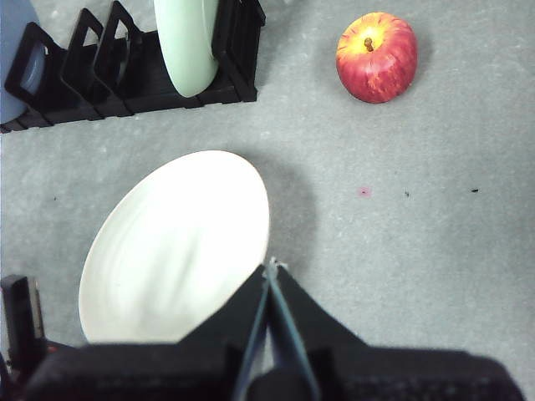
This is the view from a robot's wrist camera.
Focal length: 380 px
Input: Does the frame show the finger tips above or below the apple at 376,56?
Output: Below.
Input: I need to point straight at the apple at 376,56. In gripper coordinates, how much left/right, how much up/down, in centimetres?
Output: 8.7 centimetres to the right / 7.0 centimetres up.
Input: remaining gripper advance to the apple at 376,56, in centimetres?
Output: 22.6 centimetres.
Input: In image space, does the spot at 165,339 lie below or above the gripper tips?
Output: Below.
